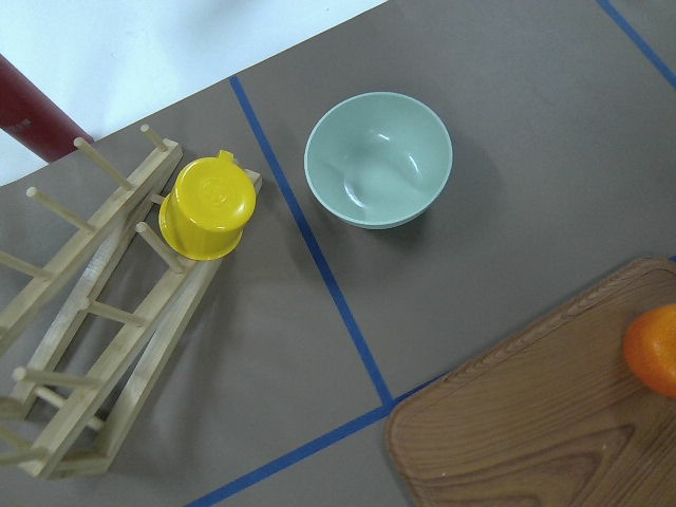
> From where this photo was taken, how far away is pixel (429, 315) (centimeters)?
45.6cm
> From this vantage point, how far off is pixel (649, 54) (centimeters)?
50.9cm
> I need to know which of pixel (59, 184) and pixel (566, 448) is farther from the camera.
pixel (59, 184)
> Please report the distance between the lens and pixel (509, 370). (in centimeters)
42.1cm
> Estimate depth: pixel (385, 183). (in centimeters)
49.1cm
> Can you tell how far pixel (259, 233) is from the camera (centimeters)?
50.3cm
